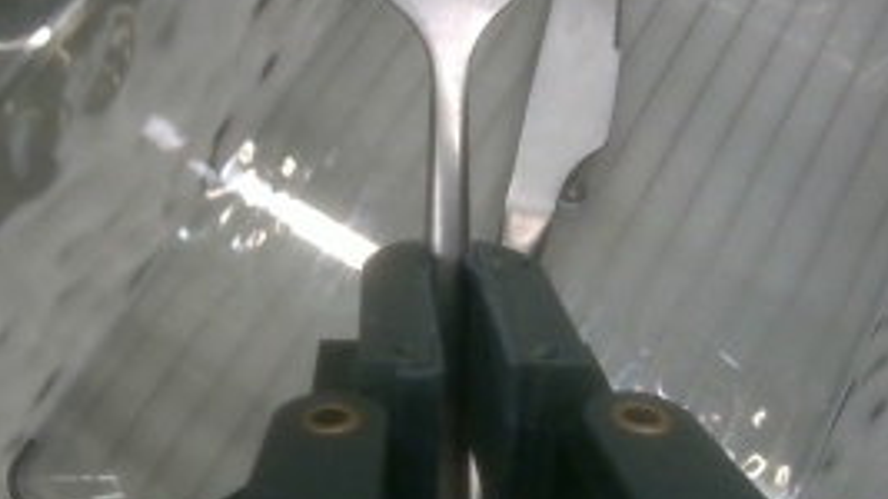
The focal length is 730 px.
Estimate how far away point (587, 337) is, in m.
0.166
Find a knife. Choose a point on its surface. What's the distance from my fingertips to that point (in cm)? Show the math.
Where the fingertips would meet: at (438, 295), depth ~ 11.2 cm
Knife: at (580, 51), depth ~ 18.6 cm
Forward = object depth - fingertip depth = 18.6 - 11.2 = 7.4 cm
Right of the fingertips ~ 4.2 cm
Down from the fingertips ~ -5.8 cm
Distance = sqrt(forward**2 + right**2 + down**2) = sqrt(7.4**2 + 4.2**2 + (-5.8)**2) = 10.3 cm
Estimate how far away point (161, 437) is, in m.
0.162
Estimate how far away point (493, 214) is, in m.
0.175
